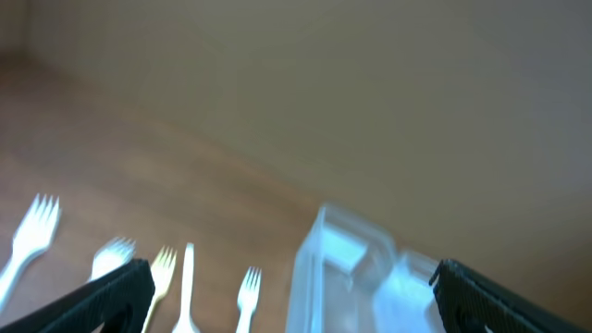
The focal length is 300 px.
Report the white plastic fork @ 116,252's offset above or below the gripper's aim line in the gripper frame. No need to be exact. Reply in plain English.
In gripper coordinates, the vertical correction needed to align with the white plastic fork @ 116,252 is 0.16m down.
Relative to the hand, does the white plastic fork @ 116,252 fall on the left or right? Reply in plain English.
To grasp the white plastic fork @ 116,252, the jaws have to slide left.
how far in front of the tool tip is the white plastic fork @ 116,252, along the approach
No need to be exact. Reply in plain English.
To be level with the white plastic fork @ 116,252, the gripper must still advance 0.19m.
